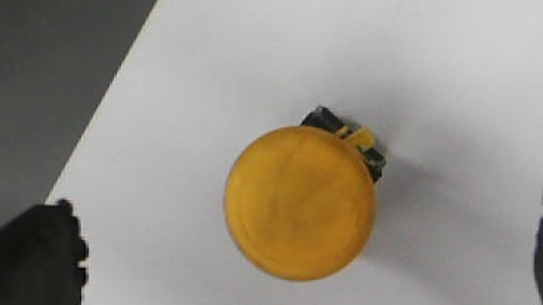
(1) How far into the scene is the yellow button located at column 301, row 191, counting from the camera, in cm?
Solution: 17.9 cm
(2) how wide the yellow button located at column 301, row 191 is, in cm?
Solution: 3.7 cm
